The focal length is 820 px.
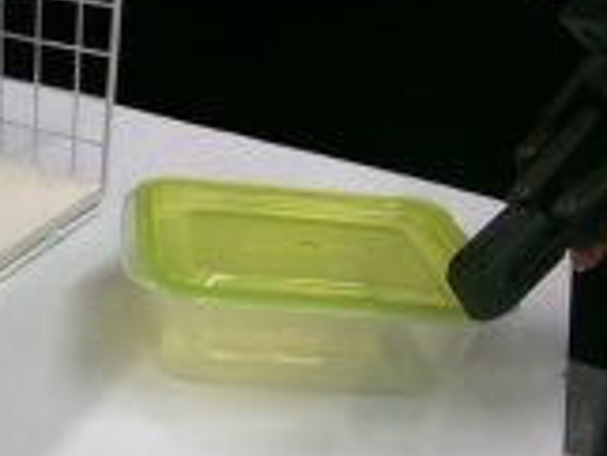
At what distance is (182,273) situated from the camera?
331 mm

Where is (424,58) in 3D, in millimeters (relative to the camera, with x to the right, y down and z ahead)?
(107, -159, 827)

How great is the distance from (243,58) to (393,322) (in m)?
0.582

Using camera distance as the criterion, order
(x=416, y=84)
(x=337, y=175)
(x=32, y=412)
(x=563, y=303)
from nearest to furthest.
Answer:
(x=32, y=412)
(x=563, y=303)
(x=337, y=175)
(x=416, y=84)

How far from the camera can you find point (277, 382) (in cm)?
34.9

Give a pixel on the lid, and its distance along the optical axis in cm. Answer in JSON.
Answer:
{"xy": [299, 231], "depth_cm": 39.5}

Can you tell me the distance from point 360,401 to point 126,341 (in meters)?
0.102

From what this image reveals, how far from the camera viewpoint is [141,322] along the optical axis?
1.206 ft

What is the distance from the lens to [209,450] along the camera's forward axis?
11.75 inches

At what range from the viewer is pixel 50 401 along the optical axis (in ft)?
0.991

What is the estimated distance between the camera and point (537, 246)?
0.316 metres

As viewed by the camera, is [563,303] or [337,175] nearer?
[563,303]

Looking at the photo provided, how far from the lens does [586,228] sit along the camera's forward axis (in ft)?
1.029

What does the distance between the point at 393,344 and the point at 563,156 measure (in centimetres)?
10.2

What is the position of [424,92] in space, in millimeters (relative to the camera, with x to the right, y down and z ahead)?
(109, -128, 835)

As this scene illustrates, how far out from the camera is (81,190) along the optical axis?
452 mm

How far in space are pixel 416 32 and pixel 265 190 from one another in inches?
18.13

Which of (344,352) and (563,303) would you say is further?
(563,303)
